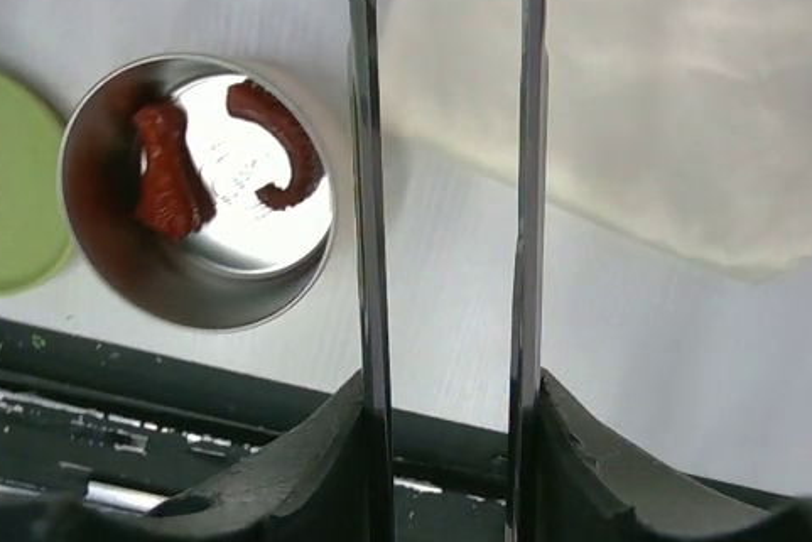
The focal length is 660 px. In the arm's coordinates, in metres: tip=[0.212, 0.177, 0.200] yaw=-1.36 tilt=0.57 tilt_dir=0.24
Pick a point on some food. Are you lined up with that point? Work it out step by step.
Food: at (178, 206)
Going straight down, the gripper lands at: (461, 212)
Gap right in the image ≈ -0.132 m
Gap up in the image ≈ 0.008 m
Image right, in the arm's axes = (cos(yaw), sin(yaw)) = (cos(-1.36), sin(-1.36)) = (0.209, -0.978)
Image up, in the arm's axes = (-sin(yaw), cos(yaw)) = (0.978, 0.209)
Move = gap right · image right + gap up · image up = -0.132 · (0.209, -0.978) + 0.008 · (0.978, 0.209) = (-0.020, 0.131) m
New position = tip + move = (0.212, 0.177) + (-0.020, 0.131) = (0.192, 0.308) m
Length of the move = √((-0.020)² + 0.131²) = 0.133 m
Lined up (within 0.02 m)? 0.133 ≥ 0.02, so no
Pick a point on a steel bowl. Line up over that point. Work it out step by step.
Steel bowl: at (249, 265)
Going straight down, the gripper lands at: (461, 212)
Gap right in the image ≈ -0.108 m
Gap up in the image ≈ -0.025 m
Image right, in the arm's axes = (cos(yaw), sin(yaw)) = (cos(-1.36), sin(-1.36)) = (0.209, -0.978)
Image up, in the arm's axes = (-sin(yaw), cos(yaw)) = (0.978, 0.209)
Move = gap right · image right + gap up · image up = -0.108 · (0.209, -0.978) + (-0.025) · (0.978, 0.209) = (-0.047, 0.100) m
New position = tip + move = (0.212, 0.177) + (-0.047, 0.100) = (0.165, 0.277) m
Length of the move = √((-0.047)² + 0.100²) = 0.110 m
Lined up already (within 0.02 m)? 0.110 ≥ 0.02, so no
